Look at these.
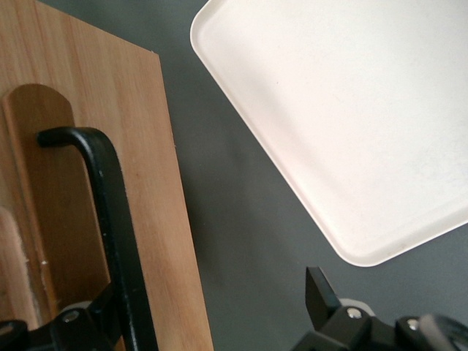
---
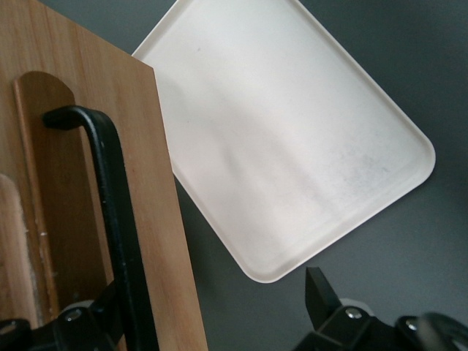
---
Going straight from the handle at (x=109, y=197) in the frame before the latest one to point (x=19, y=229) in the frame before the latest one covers 4.3 cm.
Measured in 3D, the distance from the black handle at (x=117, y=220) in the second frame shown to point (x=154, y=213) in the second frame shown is 8.4 cm.
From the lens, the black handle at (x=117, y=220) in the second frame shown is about 11.4 cm away.
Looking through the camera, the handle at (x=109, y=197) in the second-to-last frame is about 11.2 cm away.
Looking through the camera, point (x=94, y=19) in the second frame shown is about 44.9 cm away.
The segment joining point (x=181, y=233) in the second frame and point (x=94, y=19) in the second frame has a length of 41.9 cm.
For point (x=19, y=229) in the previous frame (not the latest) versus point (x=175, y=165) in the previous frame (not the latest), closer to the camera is point (x=19, y=229) in the previous frame (not the latest).
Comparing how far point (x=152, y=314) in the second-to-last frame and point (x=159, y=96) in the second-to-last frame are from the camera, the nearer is point (x=152, y=314) in the second-to-last frame.
